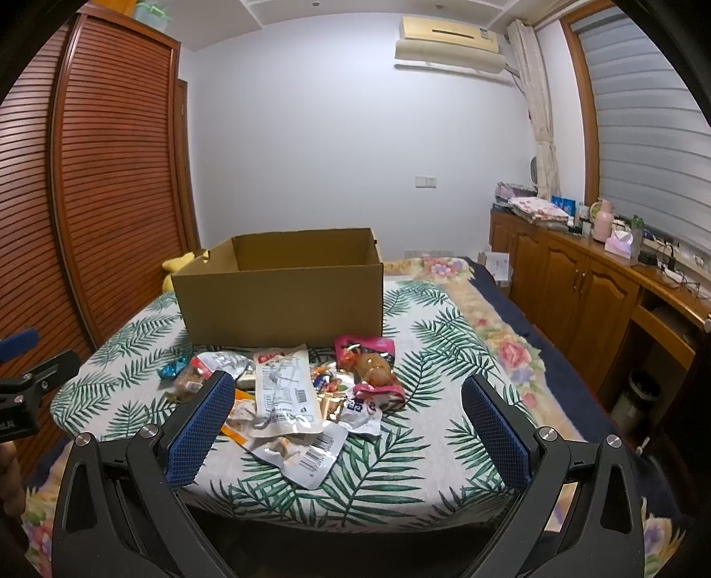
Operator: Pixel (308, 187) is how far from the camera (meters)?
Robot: 1.979 meters
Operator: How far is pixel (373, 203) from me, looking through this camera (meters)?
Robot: 2.037 meters
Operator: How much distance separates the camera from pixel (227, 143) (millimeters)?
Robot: 1799 millimeters
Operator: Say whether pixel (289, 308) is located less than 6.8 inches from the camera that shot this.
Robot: no
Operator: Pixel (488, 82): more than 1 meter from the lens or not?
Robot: yes
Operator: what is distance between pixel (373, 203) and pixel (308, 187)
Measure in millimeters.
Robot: 517 millimeters
